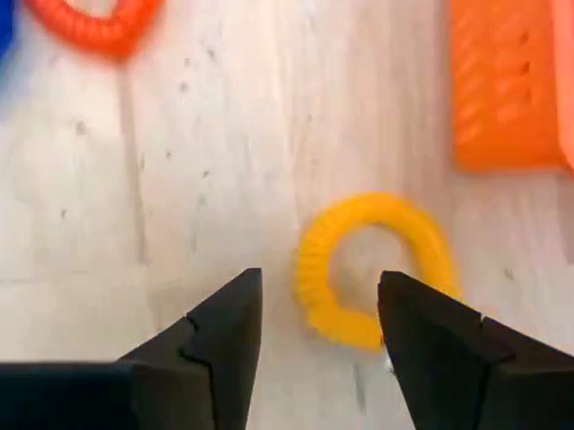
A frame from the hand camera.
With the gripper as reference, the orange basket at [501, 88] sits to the right.
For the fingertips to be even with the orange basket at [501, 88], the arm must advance ten millimetres.
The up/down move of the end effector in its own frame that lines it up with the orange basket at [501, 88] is fifty-one millimetres up.
